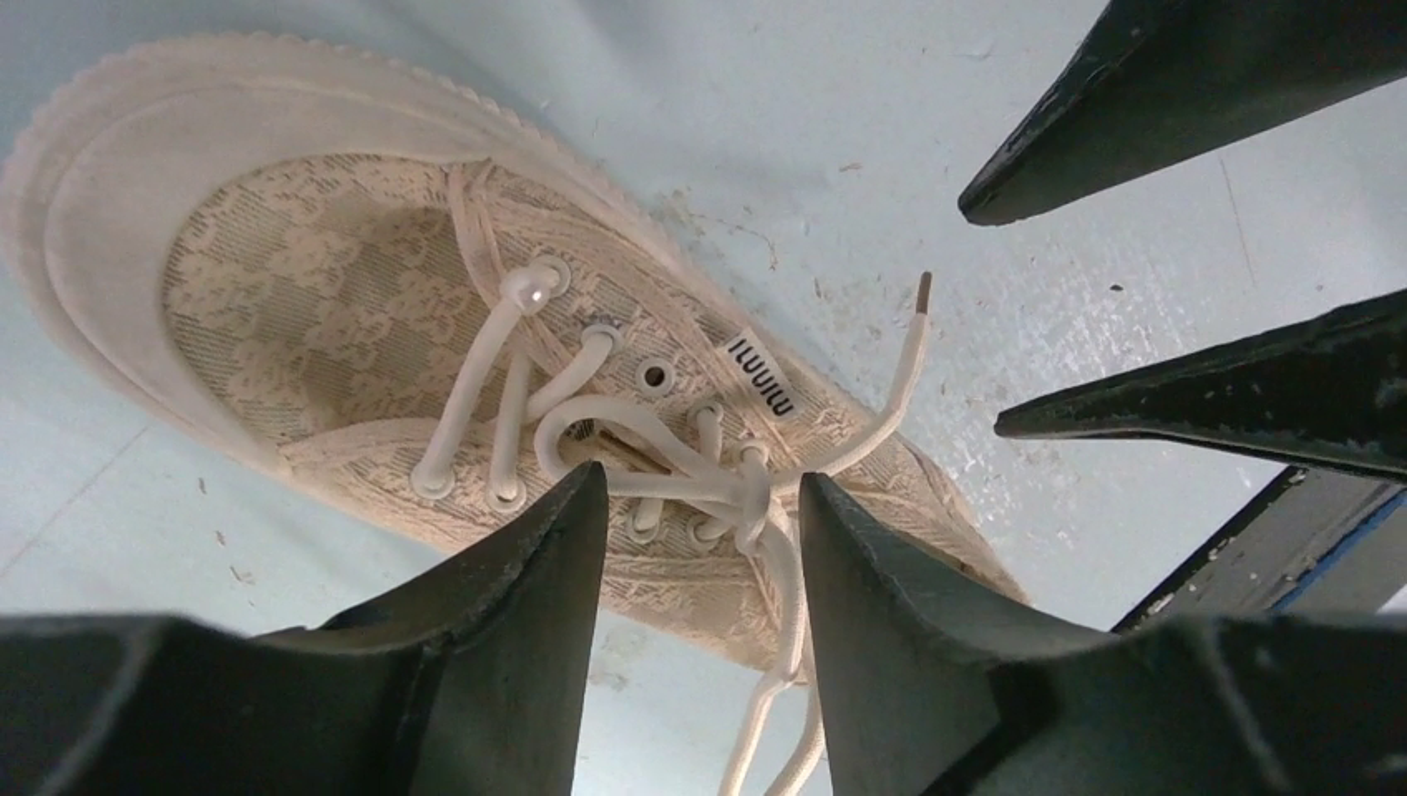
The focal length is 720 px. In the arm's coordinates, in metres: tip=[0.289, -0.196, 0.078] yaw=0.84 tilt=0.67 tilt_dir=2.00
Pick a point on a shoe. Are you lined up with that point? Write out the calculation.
Shoe: pixel (324, 257)
Spot straight below the gripper: (689, 475)
Error right in the picture ~ -0.070 m
Error up in the picture ~ 0.046 m
Picture right, in the arm's axes = (cos(yaw), sin(yaw)) = (cos(0.84), sin(0.84)) = (0.667, 0.745)
Picture up, in the arm's axes = (-sin(yaw), cos(yaw)) = (-0.745, 0.667)
Move = error right * picture right + error up * picture up = -0.070 * (0.667, 0.745) + 0.046 * (-0.745, 0.667) = (-0.081, -0.021) m
Goal = tip + move = (0.289, -0.196) + (-0.081, -0.021) = (0.208, -0.217) m
Length of the move = sqrt((-0.081)**2 + (-0.021)**2) = 0.084 m
Lined up (within 0.02 m)? 0.084 >= 0.02, so no
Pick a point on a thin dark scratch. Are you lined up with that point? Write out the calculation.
Thin dark scratch: pixel (1253, 272)
Spot straight below the gripper: (689, 475)
Error right in the picture ~ 0.252 m
Error up in the picture ~ 0.029 m
Picture right, in the arm's axes = (cos(yaw), sin(yaw)) = (cos(0.84), sin(0.84)) = (0.667, 0.745)
Picture up, in the arm's axes = (-sin(yaw), cos(yaw)) = (-0.745, 0.667)
Move = error right * picture right + error up * picture up = 0.252 * (0.667, 0.745) + 0.029 * (-0.745, 0.667) = (0.146, 0.207) m
Goal = tip + move = (0.289, -0.196) + (0.146, 0.207) = (0.435, 0.011) m
Length of the move = sqrt(0.146**2 + 0.207**2) = 0.253 m
Lined up (within 0.02 m)? 0.253 >= 0.02, so no
